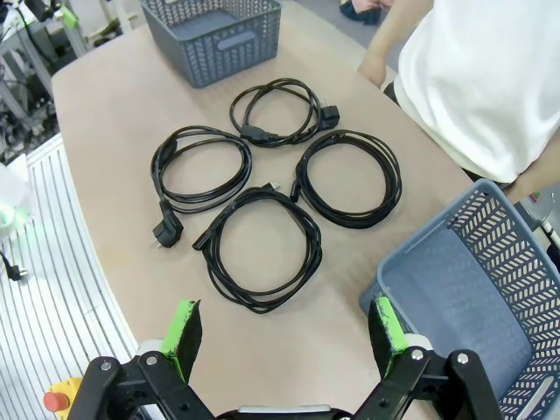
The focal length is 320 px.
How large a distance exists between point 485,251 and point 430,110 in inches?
10.46

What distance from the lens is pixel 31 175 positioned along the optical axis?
2.200 feet

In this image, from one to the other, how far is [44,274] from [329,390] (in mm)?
625

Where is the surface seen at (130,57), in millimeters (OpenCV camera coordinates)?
(-363, -386, 642)

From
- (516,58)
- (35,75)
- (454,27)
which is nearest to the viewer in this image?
(516,58)

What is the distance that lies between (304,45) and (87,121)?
0.507m

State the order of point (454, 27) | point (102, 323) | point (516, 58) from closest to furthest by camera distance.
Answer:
point (516, 58) < point (454, 27) < point (102, 323)

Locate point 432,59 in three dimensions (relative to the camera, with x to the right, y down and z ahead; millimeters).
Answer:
(260, -268, 453)

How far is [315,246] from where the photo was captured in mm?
412

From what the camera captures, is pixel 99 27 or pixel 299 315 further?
pixel 99 27

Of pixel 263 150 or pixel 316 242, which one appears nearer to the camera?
pixel 316 242

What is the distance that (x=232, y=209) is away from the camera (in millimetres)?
452

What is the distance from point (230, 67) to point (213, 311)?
457 millimetres

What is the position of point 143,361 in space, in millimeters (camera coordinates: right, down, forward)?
(-44, 47, 89)

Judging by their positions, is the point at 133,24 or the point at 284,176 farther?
the point at 133,24

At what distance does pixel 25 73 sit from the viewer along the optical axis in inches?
54.71

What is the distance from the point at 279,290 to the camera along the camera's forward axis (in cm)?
40.6

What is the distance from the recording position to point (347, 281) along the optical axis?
42.4 centimetres

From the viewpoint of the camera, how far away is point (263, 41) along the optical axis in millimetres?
568

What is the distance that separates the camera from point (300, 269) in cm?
41.9

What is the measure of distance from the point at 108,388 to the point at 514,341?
534 mm

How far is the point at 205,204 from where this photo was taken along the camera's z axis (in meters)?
0.474

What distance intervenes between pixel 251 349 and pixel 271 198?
215 millimetres
